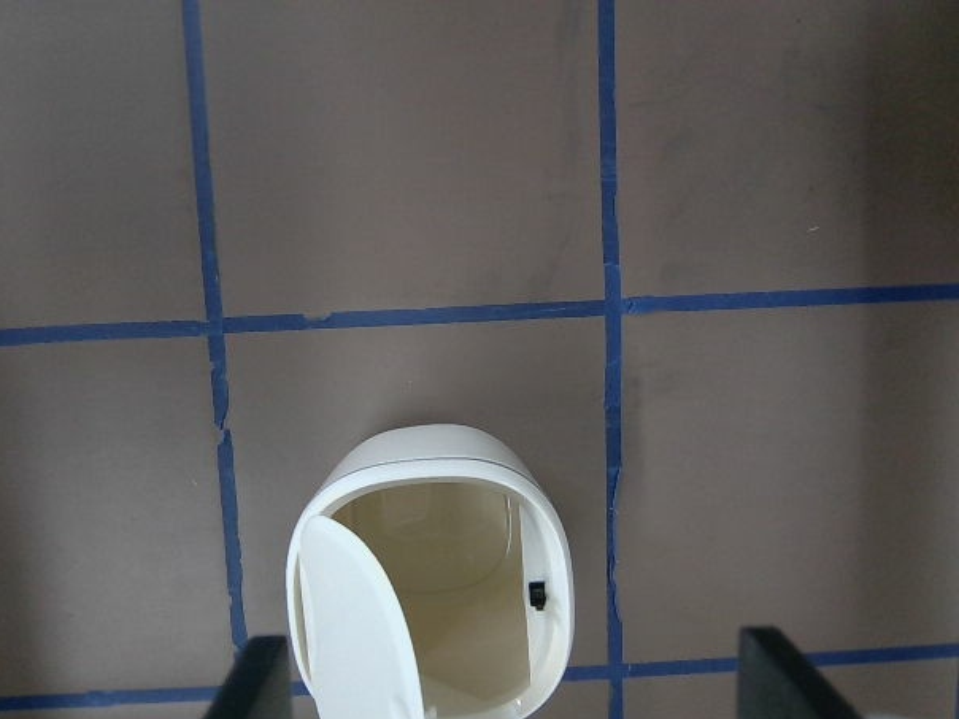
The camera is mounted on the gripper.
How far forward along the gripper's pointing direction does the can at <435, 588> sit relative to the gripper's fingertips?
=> approx. 29.6 cm
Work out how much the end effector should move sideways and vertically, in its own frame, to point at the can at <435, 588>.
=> left 2.5 cm / down 10.0 cm
